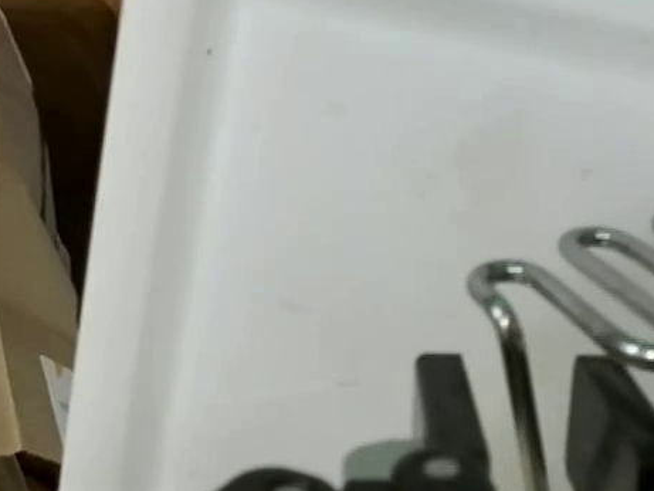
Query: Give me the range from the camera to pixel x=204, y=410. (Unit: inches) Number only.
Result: 8.4
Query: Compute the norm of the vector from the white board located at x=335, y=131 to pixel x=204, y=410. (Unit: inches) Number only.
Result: 2.5
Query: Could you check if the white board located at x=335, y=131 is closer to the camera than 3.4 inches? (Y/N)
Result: N
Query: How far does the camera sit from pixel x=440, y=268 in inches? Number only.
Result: 8.0
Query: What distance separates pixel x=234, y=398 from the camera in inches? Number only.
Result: 8.4
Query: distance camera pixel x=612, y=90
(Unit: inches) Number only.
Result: 7.7
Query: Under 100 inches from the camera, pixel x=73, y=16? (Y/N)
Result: Y
